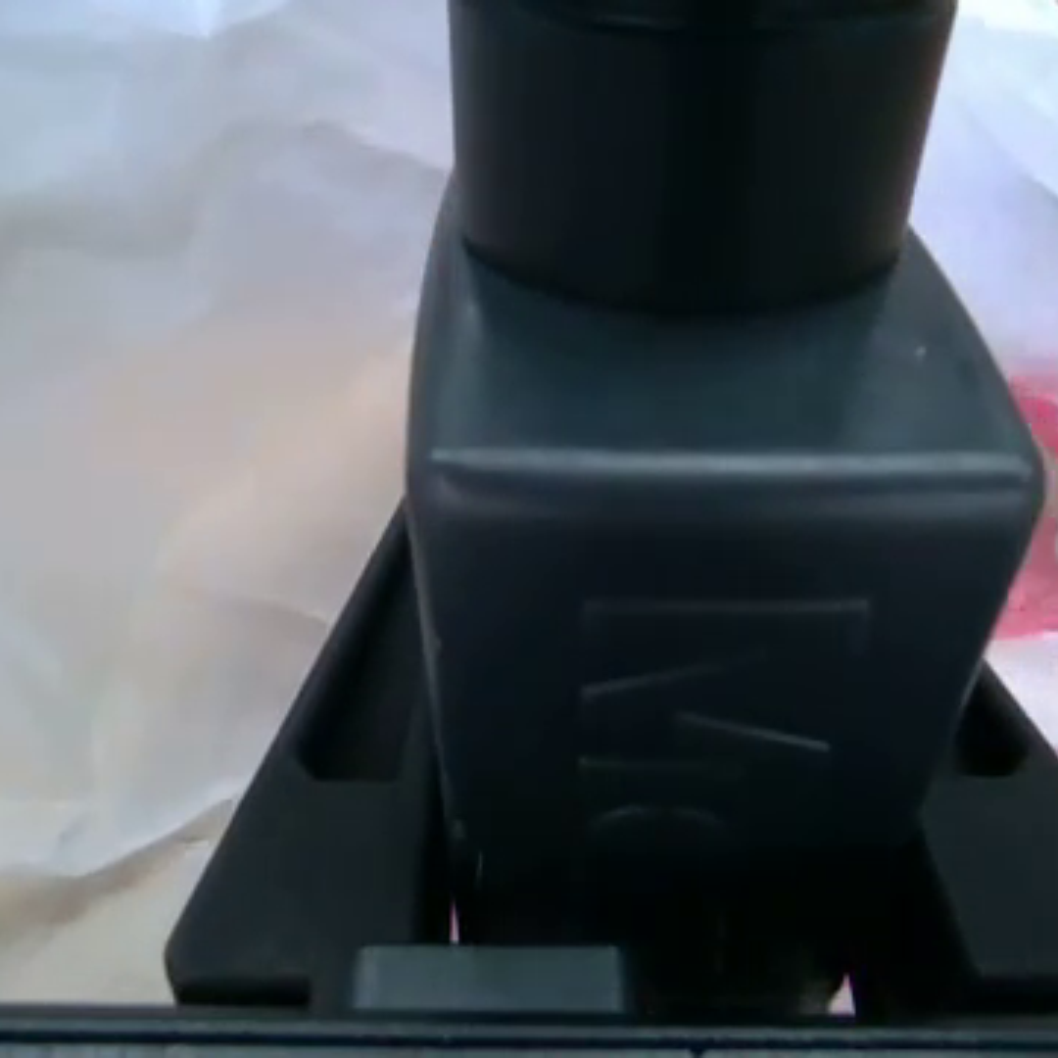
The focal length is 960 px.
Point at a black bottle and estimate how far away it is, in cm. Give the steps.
Pixel: (727, 474)
Endpoints: (409, 439), (1030, 439)
Size in the image = 1030 - 409 = 621 px
Physical size: about 3.5 cm
Depth = focal length * physical size / size in the image = 960 * 3.5 / 621 = 5.4 cm
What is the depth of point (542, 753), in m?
0.065
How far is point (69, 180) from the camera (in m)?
0.122
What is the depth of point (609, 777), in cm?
6.6
